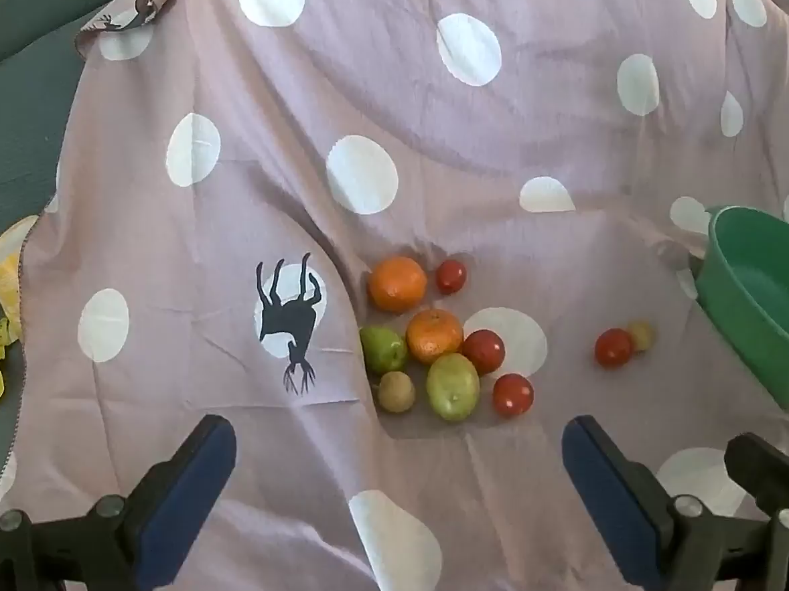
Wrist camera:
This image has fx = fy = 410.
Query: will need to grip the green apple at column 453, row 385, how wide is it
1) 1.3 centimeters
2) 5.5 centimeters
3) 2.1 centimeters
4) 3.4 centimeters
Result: 4) 3.4 centimeters
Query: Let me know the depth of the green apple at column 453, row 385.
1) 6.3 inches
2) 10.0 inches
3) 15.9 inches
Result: 2) 10.0 inches
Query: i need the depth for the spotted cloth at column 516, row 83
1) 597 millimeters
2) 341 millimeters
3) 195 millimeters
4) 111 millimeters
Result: 2) 341 millimeters
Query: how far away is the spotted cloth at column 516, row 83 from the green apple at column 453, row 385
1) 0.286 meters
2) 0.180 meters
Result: 1) 0.286 meters
